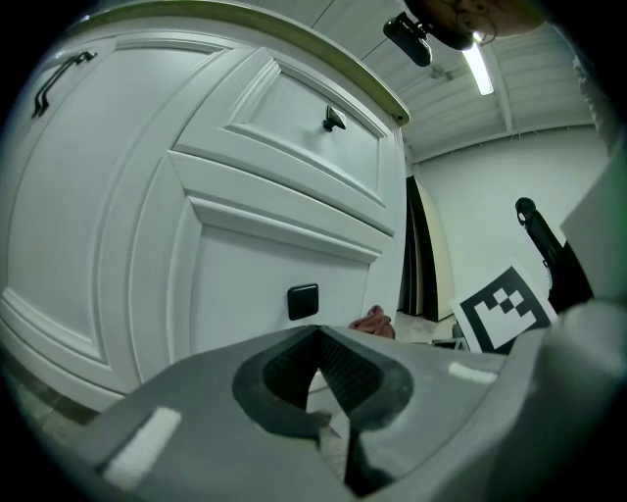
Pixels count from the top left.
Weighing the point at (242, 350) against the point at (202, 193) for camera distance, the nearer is the point at (242, 350).
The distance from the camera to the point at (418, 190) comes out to 61.3 in.
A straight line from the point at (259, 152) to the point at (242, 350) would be 6.0 in long.
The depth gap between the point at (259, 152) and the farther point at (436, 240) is 54.9 in.
